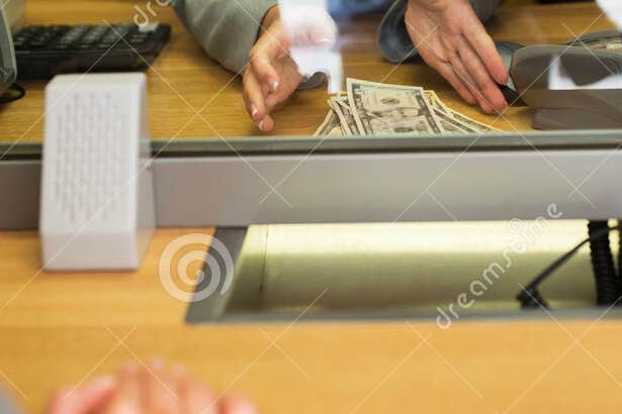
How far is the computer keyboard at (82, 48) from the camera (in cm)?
130.0
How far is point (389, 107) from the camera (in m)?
1.322
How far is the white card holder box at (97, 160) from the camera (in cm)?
121.8
